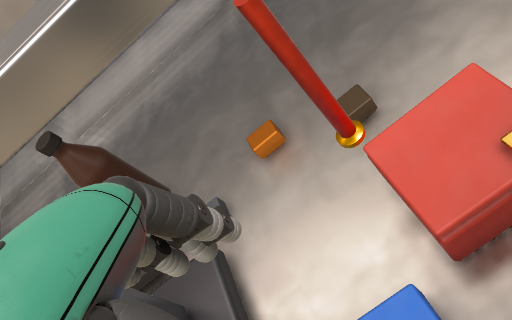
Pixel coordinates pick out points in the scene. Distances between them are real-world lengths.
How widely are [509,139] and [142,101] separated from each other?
76.3 centimetres

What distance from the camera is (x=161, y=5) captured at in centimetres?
25.8

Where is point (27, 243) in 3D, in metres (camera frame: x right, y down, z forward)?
(-0.052, 0.019, 0.097)

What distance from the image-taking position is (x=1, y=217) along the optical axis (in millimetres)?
1086

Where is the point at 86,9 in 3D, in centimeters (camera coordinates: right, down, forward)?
(-9.6, -8.6, 24.5)

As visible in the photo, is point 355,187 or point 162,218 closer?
point 162,218

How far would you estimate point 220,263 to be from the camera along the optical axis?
22.95 inches

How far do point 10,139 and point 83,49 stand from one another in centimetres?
8.0

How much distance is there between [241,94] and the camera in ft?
2.554

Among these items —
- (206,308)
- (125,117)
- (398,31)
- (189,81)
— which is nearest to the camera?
(206,308)

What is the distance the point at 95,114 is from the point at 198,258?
89.9 centimetres

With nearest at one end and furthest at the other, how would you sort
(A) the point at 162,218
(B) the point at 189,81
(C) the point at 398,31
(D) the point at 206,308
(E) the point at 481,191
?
(A) the point at 162,218
(E) the point at 481,191
(D) the point at 206,308
(C) the point at 398,31
(B) the point at 189,81

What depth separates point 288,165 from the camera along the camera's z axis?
2.084 feet

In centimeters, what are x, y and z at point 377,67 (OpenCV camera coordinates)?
(17.8, -13.5, 62.9)

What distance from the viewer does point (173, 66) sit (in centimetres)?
96.4

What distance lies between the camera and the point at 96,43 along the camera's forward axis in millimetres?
259

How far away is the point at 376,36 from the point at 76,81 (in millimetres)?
511

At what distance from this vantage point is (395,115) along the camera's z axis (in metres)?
0.572

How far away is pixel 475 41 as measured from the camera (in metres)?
0.558

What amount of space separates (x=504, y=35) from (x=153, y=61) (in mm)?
718

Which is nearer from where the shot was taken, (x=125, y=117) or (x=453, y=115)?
(x=453, y=115)

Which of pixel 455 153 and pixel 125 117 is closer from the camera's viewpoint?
pixel 455 153

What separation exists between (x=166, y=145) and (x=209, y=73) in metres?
0.171
